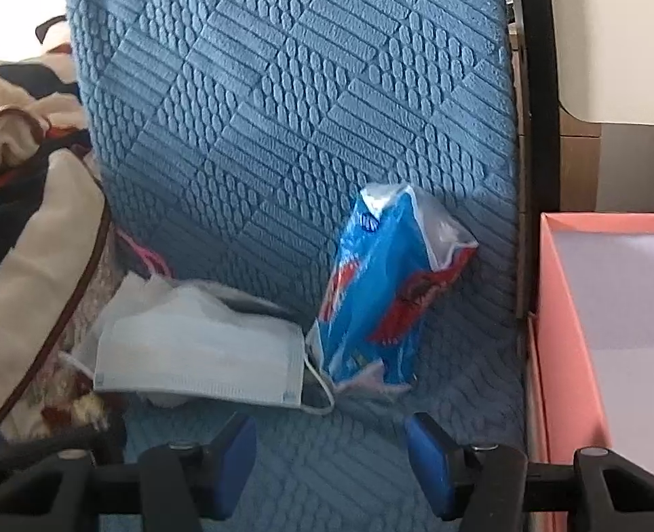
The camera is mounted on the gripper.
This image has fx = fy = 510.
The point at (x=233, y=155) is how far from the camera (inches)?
15.6 in.
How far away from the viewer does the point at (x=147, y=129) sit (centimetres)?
40.3 cm.
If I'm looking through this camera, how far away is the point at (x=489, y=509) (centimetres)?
6.8 cm.
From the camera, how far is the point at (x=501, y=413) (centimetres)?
32.9 cm.
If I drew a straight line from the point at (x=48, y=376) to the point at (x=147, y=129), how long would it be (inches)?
8.9 in.
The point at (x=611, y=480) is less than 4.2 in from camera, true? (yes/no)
Yes.
